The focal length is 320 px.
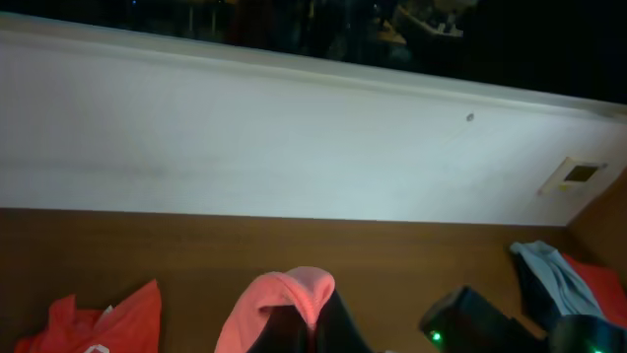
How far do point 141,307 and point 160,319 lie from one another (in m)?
0.042

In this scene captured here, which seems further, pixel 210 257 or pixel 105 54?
pixel 210 257

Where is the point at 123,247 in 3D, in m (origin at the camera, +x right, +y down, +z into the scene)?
(-0.392, 0.148, 0.656)

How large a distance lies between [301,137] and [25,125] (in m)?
0.504

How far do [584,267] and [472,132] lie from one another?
0.529 meters

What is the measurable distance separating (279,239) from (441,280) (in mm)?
396

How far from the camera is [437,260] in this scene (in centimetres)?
80.2

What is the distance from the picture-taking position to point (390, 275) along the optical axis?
73.7cm

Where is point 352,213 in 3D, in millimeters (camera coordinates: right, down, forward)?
(102, 97, 839)

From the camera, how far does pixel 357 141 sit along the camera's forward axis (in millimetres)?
695

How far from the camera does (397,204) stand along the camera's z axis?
84.1 centimetres

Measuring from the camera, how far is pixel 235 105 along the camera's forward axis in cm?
60.3

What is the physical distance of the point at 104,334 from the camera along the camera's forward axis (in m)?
0.493

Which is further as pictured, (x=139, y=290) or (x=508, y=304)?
(x=508, y=304)

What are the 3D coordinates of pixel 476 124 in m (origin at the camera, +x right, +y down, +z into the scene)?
(0.365, -0.116, 0.711)

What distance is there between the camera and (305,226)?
80.5 cm

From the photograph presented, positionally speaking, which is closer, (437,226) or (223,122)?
(223,122)

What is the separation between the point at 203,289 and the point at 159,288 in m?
0.081

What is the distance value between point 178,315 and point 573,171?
40.44 inches

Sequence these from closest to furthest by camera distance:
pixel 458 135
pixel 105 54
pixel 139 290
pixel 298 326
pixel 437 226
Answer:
pixel 298 326, pixel 105 54, pixel 139 290, pixel 458 135, pixel 437 226

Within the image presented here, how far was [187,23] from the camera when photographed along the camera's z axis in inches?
23.81

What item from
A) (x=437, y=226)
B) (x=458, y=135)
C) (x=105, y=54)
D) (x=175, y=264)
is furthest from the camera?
(x=437, y=226)

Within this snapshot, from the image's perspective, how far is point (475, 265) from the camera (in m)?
0.816
